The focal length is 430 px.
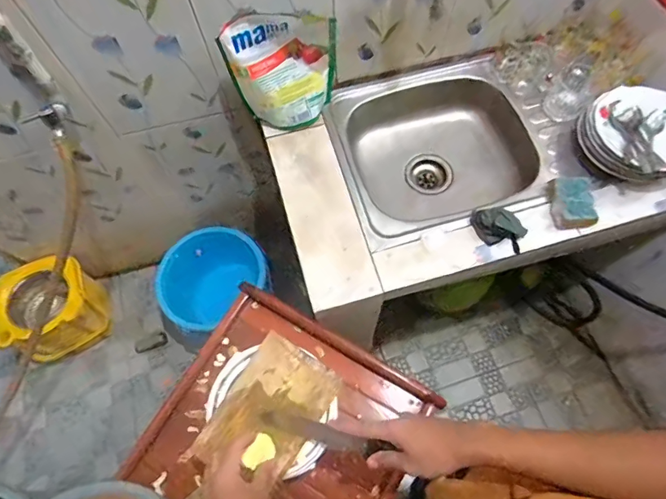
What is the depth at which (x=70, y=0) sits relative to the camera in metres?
0.663

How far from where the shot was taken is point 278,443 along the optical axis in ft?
1.869

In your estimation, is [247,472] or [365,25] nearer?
[247,472]

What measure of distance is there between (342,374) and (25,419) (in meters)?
1.193

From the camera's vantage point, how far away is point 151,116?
90.6 cm

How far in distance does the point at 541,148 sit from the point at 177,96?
0.774 metres

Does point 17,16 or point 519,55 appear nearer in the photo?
point 17,16

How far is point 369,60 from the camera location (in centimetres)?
90.6

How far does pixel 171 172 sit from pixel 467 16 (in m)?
0.772

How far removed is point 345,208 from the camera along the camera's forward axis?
33.19 inches

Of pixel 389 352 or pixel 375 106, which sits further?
pixel 389 352

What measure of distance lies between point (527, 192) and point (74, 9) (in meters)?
0.866

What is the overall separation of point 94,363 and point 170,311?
440mm

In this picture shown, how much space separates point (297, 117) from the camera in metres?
0.897

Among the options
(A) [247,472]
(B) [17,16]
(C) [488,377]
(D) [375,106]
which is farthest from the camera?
(C) [488,377]

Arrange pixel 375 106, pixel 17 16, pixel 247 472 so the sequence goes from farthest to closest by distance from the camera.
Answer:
pixel 375 106
pixel 17 16
pixel 247 472

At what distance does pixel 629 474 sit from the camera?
0.374 metres

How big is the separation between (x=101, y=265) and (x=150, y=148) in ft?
1.940

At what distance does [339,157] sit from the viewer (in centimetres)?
88.7

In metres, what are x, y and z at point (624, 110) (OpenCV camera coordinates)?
(0.580, -0.276, 0.836)

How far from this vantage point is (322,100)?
35.57 inches

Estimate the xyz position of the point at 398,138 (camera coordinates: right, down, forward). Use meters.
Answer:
(0.158, -0.267, 1.019)

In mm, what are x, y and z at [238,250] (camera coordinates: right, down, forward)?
(-281, 2, 1275)
